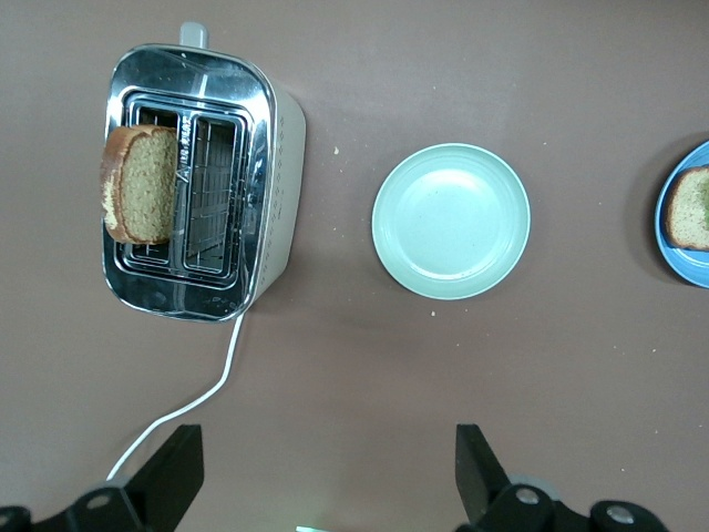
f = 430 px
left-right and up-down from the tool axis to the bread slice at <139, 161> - left 175 mm and up 137 mm
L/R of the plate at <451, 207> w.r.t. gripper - right
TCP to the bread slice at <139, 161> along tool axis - 207 mm
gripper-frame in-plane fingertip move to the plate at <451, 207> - right 130 mm and up 109 mm
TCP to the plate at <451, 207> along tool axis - 402 mm
